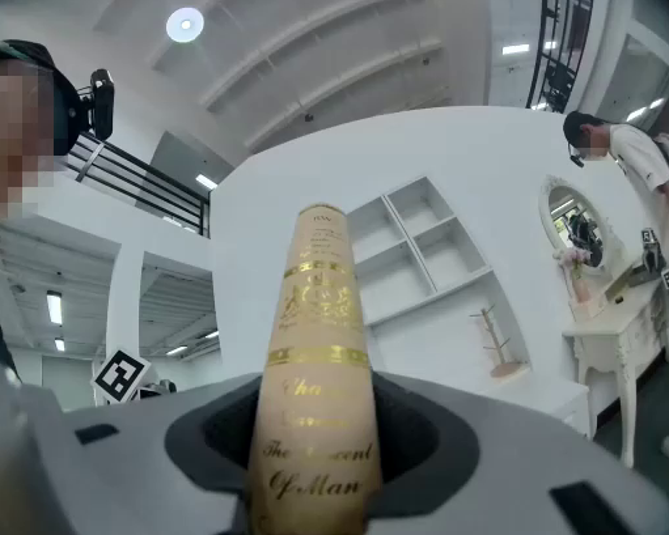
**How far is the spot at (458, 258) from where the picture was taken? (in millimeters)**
~1079 millimeters

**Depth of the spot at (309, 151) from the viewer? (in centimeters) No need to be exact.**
~182 centimeters

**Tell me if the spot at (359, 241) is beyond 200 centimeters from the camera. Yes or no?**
no

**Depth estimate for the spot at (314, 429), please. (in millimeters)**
~67 millimeters

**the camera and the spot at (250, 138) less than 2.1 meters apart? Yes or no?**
no

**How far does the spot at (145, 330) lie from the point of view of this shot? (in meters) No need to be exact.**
~2.90 meters

